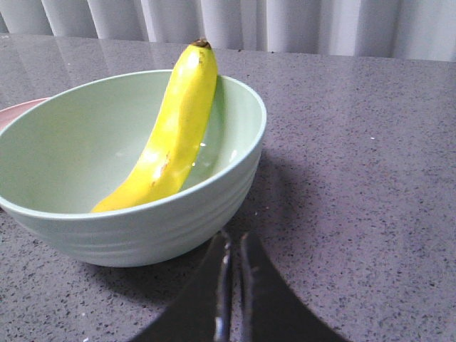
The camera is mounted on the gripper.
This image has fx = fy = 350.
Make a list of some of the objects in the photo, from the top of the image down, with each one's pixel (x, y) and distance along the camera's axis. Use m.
pink plate: [8, 115]; 0.461 m
light green bowl: [71, 149]; 0.315 m
yellow banana: [171, 150]; 0.286 m

